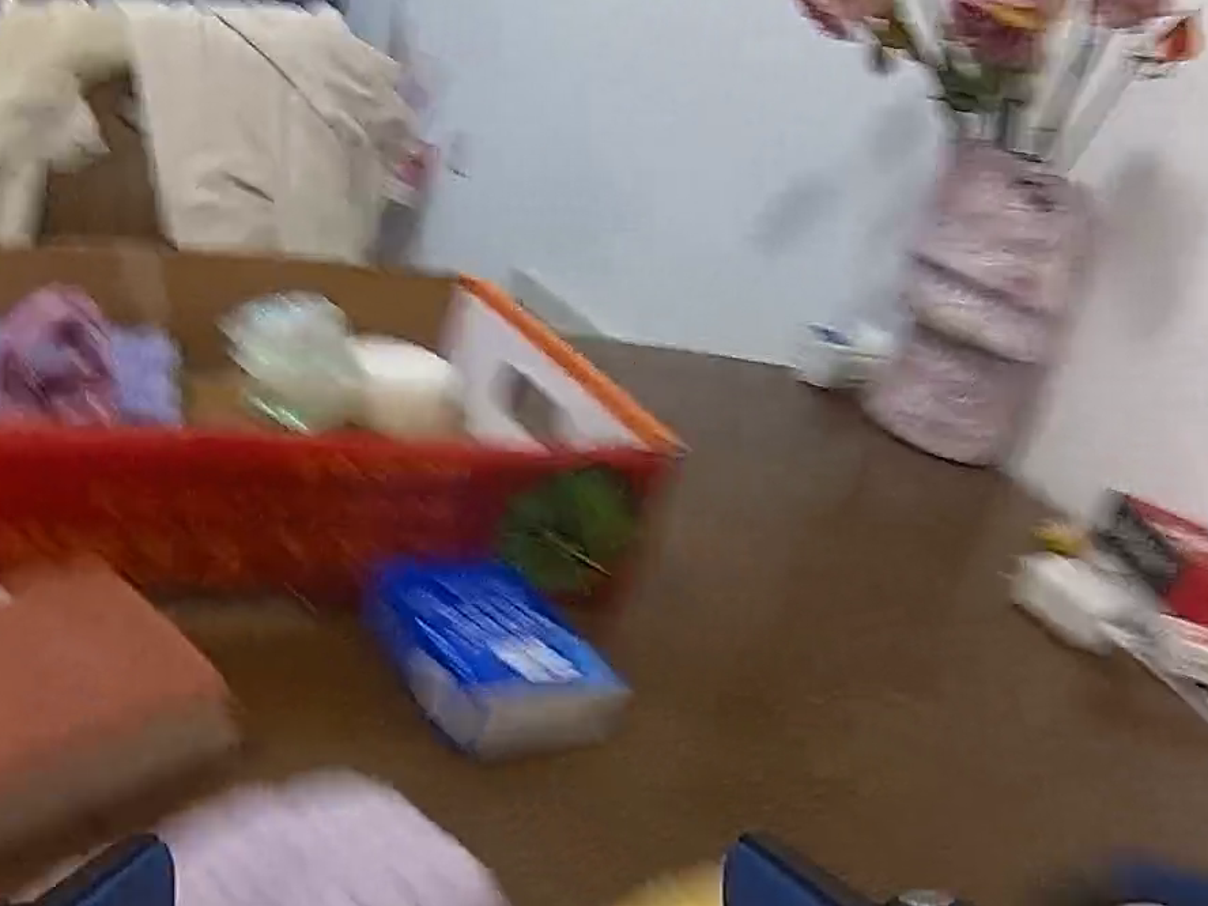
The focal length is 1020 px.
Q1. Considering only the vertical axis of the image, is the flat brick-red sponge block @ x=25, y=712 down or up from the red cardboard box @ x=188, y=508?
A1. down

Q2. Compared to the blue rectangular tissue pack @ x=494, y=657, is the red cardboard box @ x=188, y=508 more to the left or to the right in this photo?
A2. left

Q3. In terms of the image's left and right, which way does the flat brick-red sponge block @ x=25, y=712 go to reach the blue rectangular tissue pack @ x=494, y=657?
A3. right

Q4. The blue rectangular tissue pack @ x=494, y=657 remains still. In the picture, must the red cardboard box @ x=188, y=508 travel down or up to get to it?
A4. down

